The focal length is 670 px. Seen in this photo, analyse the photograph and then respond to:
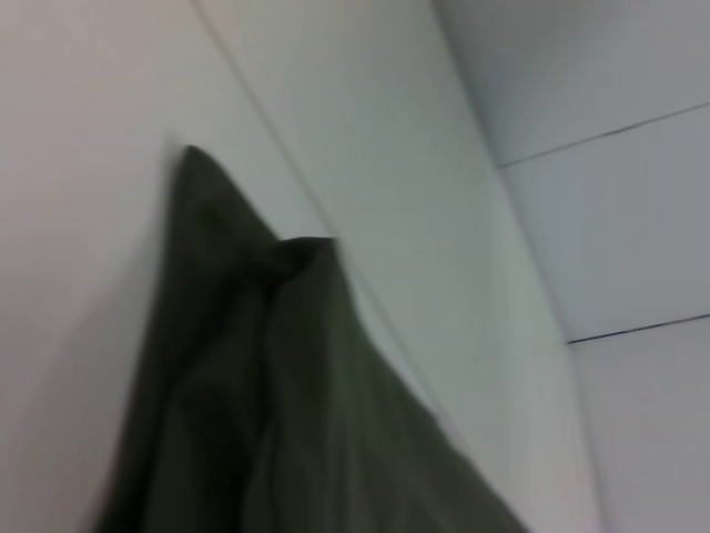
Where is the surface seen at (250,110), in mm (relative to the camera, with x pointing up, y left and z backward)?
(72, 44, -304)

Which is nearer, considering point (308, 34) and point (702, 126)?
point (308, 34)

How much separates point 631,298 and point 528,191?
279mm

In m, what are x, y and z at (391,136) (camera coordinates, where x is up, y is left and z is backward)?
(0.101, -0.033, -0.506)

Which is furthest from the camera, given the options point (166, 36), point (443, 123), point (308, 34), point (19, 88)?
point (443, 123)

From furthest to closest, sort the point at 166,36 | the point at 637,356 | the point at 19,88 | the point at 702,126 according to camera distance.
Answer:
the point at 637,356
the point at 702,126
the point at 166,36
the point at 19,88

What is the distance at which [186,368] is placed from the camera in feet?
0.68

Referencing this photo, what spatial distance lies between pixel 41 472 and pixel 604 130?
90.2cm

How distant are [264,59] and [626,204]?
2.617ft

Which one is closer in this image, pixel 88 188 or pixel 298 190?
pixel 88 188

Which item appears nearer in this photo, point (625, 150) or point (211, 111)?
point (211, 111)

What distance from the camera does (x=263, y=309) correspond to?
0.775 ft

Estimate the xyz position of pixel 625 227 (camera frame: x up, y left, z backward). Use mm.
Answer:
(66, -415, -1019)

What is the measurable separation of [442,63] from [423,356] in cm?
45.9

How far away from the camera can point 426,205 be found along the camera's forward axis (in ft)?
1.79

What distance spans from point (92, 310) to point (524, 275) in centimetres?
81.6

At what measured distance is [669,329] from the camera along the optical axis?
1124 millimetres

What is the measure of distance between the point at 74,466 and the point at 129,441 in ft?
0.06

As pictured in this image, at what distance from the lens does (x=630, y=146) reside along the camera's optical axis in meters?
0.93

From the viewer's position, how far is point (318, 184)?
0.35 m

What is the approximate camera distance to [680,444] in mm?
989

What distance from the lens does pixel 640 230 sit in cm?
102.0

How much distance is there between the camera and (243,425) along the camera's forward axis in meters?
0.20
